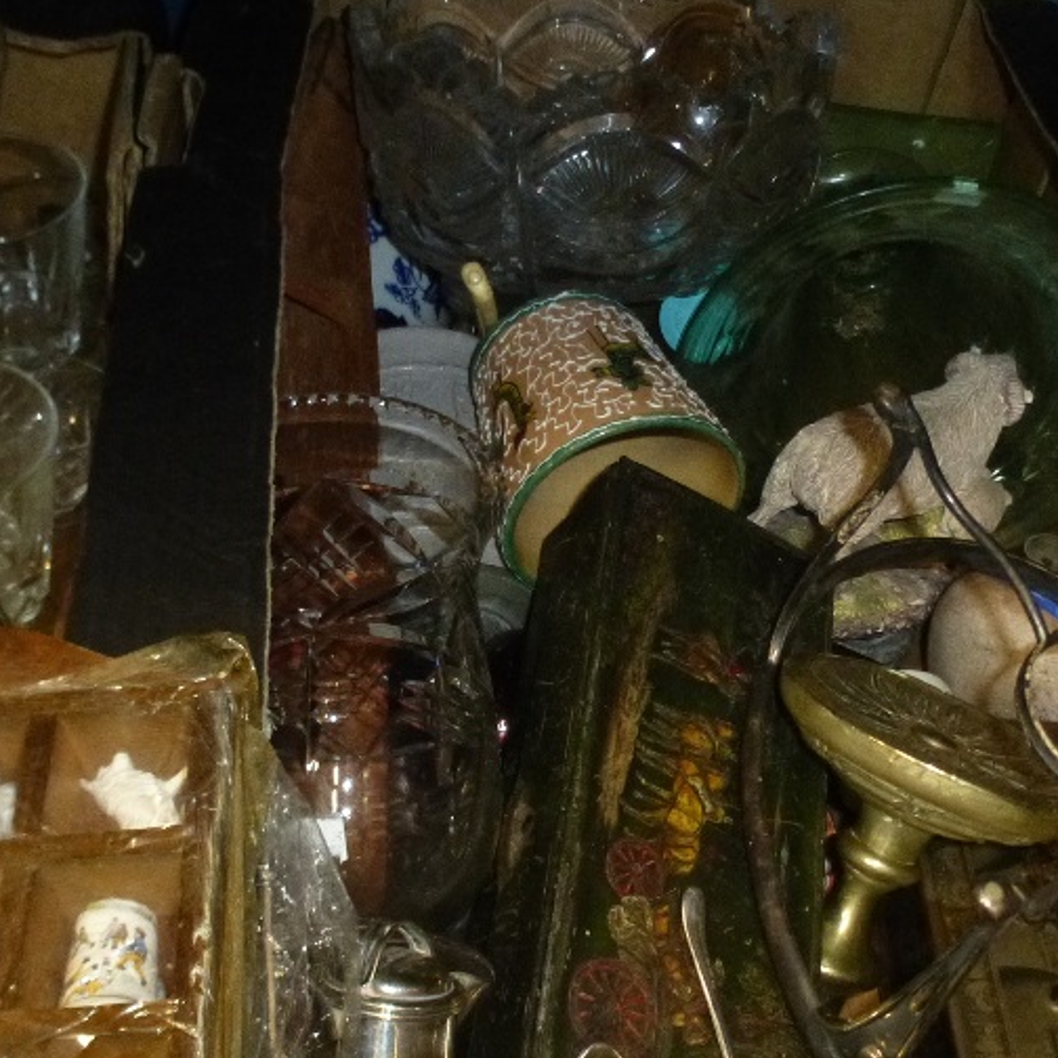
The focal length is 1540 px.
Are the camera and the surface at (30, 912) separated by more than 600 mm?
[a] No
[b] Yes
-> a
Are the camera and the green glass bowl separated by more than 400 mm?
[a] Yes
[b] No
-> a
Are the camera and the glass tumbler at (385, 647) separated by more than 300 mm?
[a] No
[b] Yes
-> b
